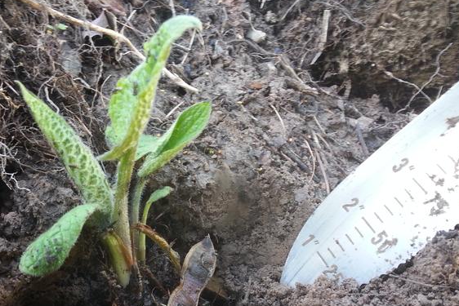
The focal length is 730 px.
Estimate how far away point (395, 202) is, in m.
0.342
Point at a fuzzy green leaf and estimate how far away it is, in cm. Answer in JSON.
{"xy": [141, 88], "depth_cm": 28.0}
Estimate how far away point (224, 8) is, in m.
0.448
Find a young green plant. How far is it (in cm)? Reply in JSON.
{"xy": [125, 153], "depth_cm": 29.7}
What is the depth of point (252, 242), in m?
0.373
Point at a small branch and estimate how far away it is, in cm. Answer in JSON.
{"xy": [96, 29], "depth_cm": 38.1}
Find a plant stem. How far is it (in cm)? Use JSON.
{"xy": [123, 200], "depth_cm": 31.6}
